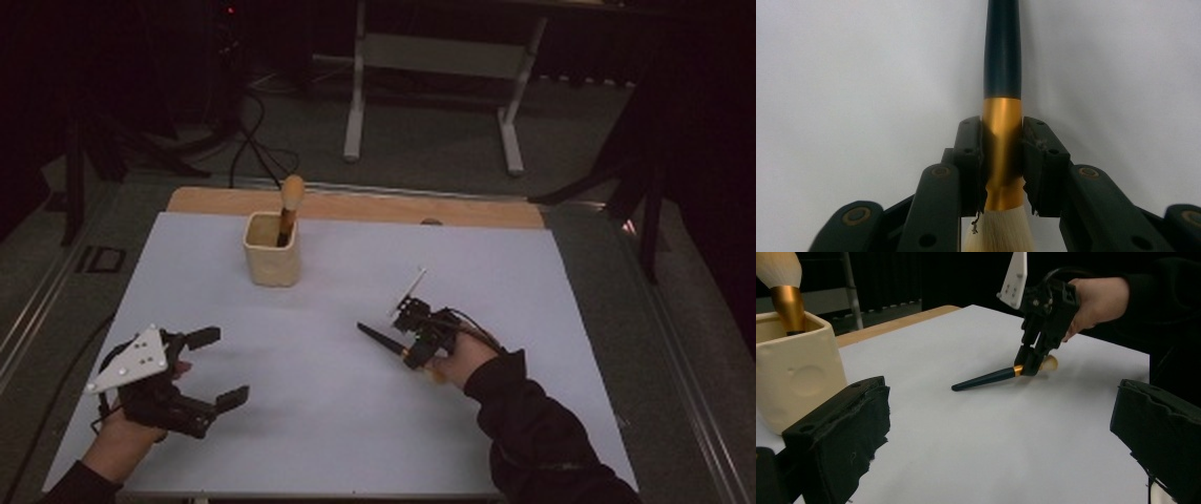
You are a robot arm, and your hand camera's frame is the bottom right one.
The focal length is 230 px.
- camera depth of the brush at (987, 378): 35.0 centimeters.
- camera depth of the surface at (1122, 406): 8.3 centimeters.
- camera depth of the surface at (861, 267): 209.6 centimeters.
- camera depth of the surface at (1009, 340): 52.0 centimeters.
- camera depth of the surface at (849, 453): 6.3 centimeters.
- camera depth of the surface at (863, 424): 7.0 centimeters.
